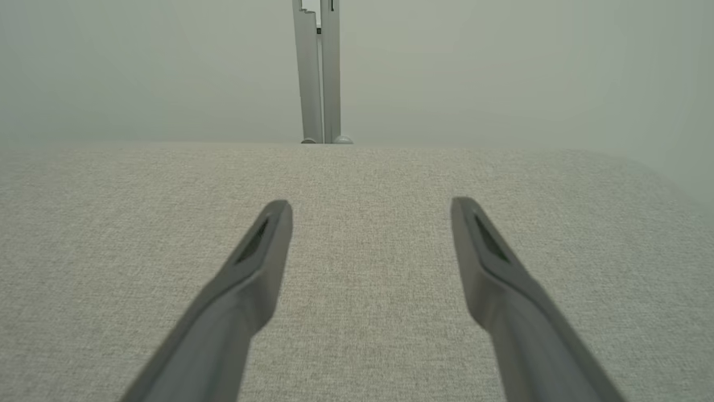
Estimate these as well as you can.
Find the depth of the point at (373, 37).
Around 26.2 in

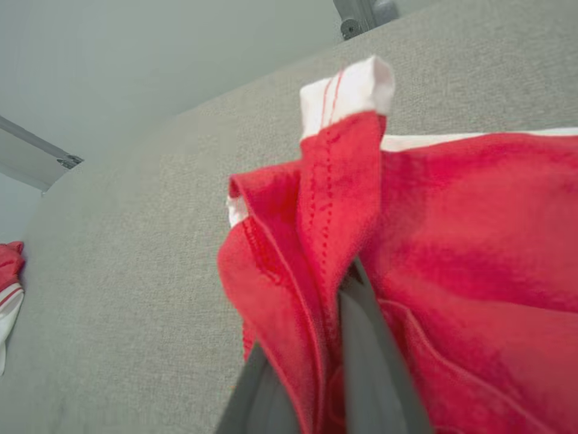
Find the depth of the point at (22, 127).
Around 35.7 in

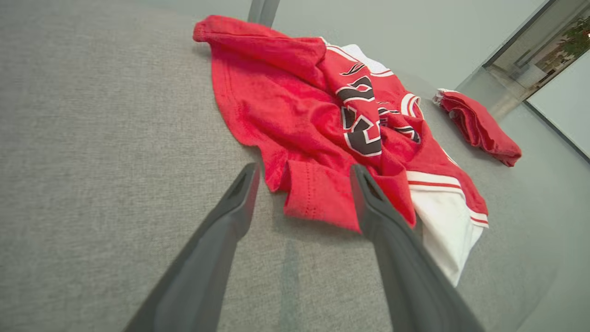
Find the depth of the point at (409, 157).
Around 8.4 in

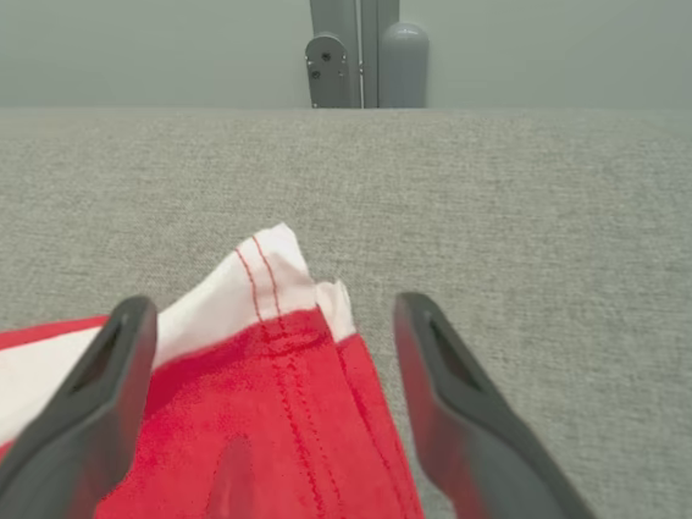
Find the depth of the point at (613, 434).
Around 6.2 in

